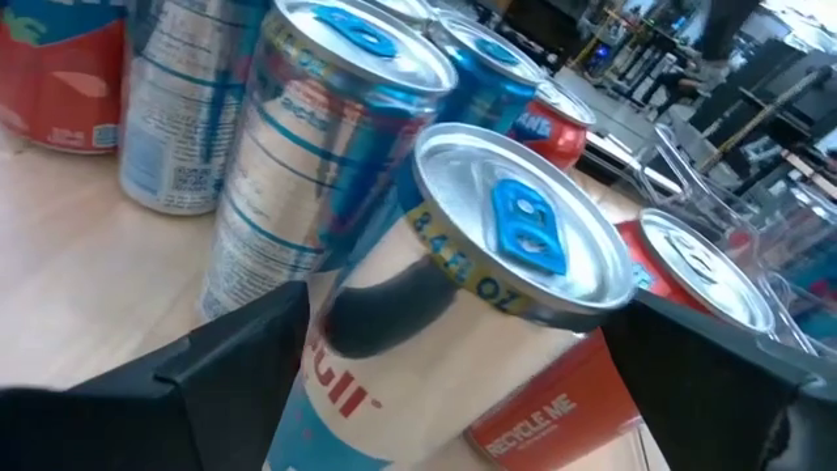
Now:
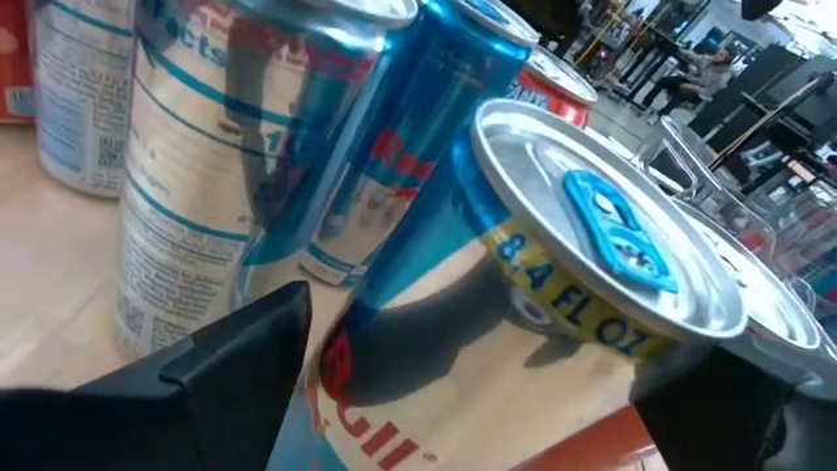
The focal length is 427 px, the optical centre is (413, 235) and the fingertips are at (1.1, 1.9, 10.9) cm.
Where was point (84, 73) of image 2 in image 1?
[170, 116]
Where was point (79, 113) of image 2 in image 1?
[162, 147]
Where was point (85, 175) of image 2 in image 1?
[160, 197]
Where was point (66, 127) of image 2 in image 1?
[148, 158]
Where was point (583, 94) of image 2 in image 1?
[582, 116]
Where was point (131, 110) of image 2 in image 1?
[238, 152]
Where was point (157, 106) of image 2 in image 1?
[260, 149]
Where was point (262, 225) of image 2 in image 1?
[333, 240]
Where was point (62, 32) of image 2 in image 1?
[153, 83]
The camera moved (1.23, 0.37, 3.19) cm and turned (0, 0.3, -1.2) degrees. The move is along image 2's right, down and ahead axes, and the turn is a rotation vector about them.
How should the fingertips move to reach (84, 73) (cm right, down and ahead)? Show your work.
Same point in image 1: (170, 116)
Lens distortion: small
Corrected for the turn = (170, 116) rotated by (0, -0.3, 1.2) degrees = (170, 111)
Shift in x = 170 − 84 = 86 px
Pixels from centre = 170 − 413 = -243 px
Depth = (focal length × move right − pixels from centre × move ahead) / shift = (427 × 1.23 − (-243) × 3.19) / 86 = (525.21 − (-775.17)) / 86 = 1300.38 / 86 = 15.1 cm
Right of the camera ≈ -11.8 cm
Down from the camera ≈ -5.8 cm
Offset = (right, down, depth) − fingertips = (-11.8, -5.8, 15.1) − (1.1, 1.9, 10.9) = (-12.9, -7.7, 4.2) cm
Is that point where the fingertips would close? no
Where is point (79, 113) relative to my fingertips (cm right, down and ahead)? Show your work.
Same point in image 1: (162, 147)
Lens distortion: small
Corrected for the turn = (162, 147) rotated by (0, -0.3, 1.2) degrees = (161, 141)
Shift in x = 161 − 79 = 82 px
Pixels from centre = 161 − 413 = -252 px
Depth = (focal length × move right − pixels from centre × move ahead) / shift = (427 × 1.23 − (-252) × 3.19) / 82 = (525.21 − (-803.88)) / 82 = 1329.09 / 82 = 16.2 cm
Right of the camera = (x − centre x) × depth / focal length = (79 − 413) × 16.2 / 427 = -12.7 cm
Down from the camera = (y − centre y) × depth / focal length = (113 − 235) × 16.2 / 427 = -4.6 cm
Offset = (right, down, depth) − fingertips = (-12.7, -4.6, 16.2) − (1.1, 1.9, 10.9) = (-13.8, -6.5, 5.3) cm
Is that point where the fingertips would close? no
